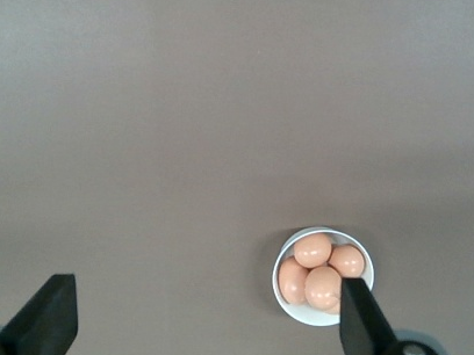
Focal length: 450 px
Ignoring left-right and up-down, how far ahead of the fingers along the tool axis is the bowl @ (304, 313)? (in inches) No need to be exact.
13 in
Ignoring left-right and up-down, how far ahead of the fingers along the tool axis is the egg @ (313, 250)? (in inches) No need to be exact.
13 in
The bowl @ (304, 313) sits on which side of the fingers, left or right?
right
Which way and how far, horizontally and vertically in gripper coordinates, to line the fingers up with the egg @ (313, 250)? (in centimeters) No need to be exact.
right: 9 cm, then down: 12 cm
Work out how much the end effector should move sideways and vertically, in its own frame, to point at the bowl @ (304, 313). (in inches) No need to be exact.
right: 3 in, then down: 8 in
